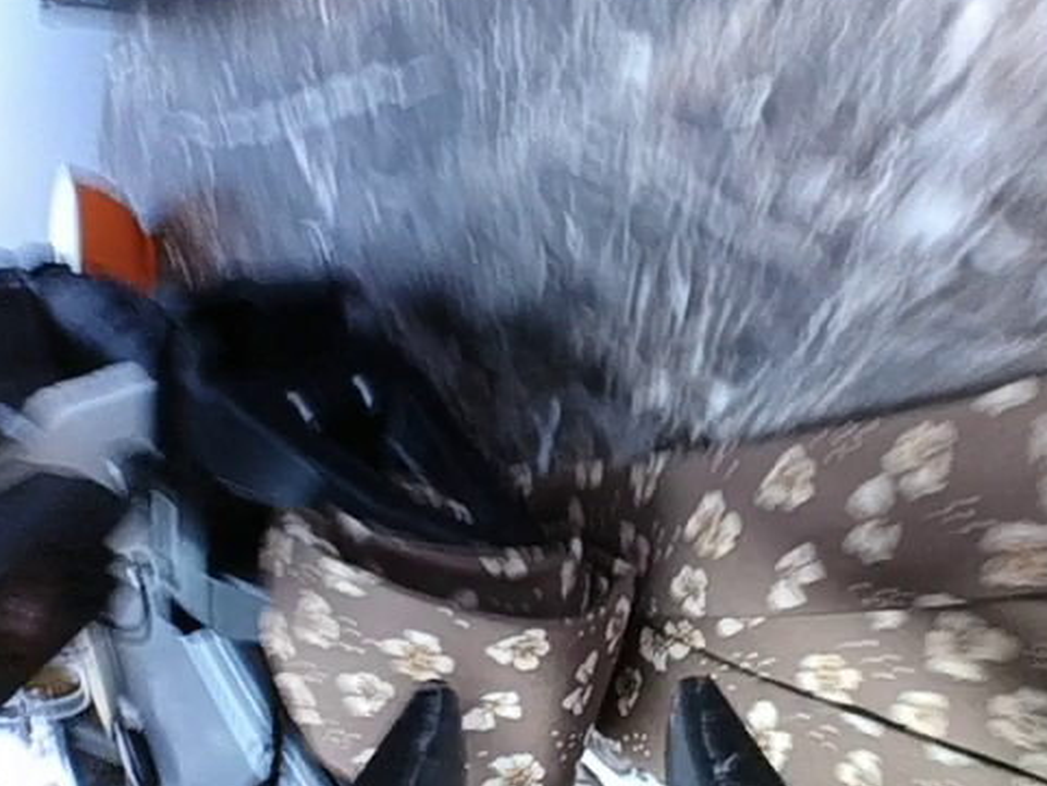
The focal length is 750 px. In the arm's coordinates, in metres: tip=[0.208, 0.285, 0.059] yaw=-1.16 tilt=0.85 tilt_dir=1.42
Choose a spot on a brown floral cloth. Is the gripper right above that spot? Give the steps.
Brown floral cloth: pixel (860, 573)
Going straight down, the gripper lands at: (755, 604)
Error right in the image ≈ 0.020 m
Error up in the image ≈ 0.011 m
Image right, in the arm's axes = (cos(yaw), sin(yaw)) = (cos(-1.16), sin(-1.16)) = (0.399, -0.917)
Image up, in the arm's axes = (-sin(yaw), cos(yaw)) = (0.917, 0.399)
Move = error right * image right + error up * image up = 0.020 * (0.399, -0.917) + 0.011 * (0.917, 0.399) = (0.018, -0.014) m
New position = tip + move = (0.208, 0.285) + (0.018, -0.014) = (0.226, 0.271) m
Distance to move = sqrt(0.018^2 + (-0.014)^2) = 0.023 m
Lined up (within 0.02 m)? 0.023 >= 0.02, so no
